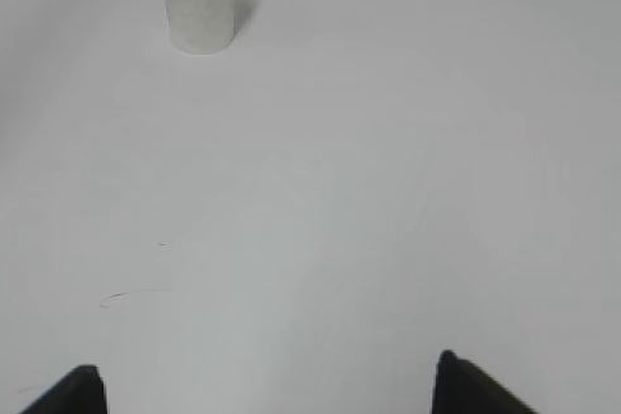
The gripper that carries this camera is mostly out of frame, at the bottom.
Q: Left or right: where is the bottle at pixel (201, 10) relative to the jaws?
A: left
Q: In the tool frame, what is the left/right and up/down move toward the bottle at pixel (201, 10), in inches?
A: left 2 inches and up 2 inches
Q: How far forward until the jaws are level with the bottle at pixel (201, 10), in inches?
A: 17 inches
